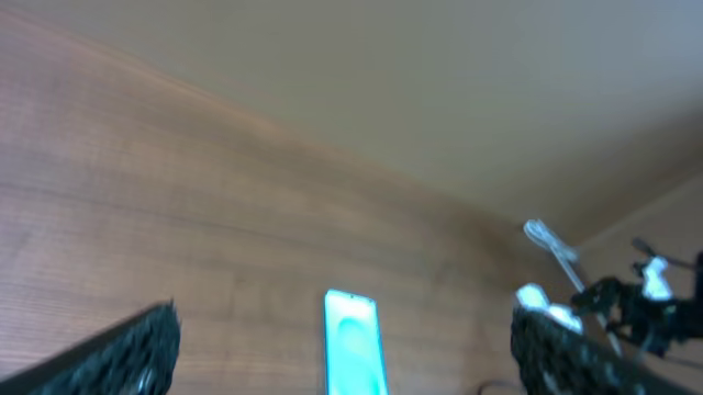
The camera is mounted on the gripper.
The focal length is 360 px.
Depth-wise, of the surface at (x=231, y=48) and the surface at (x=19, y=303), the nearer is the surface at (x=19, y=303).
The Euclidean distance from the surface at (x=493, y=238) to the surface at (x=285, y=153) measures 49 cm.
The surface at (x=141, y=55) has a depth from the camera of 45 cm.
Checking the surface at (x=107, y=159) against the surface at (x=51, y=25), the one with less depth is the surface at (x=107, y=159).
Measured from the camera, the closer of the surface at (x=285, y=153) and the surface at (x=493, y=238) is the surface at (x=285, y=153).
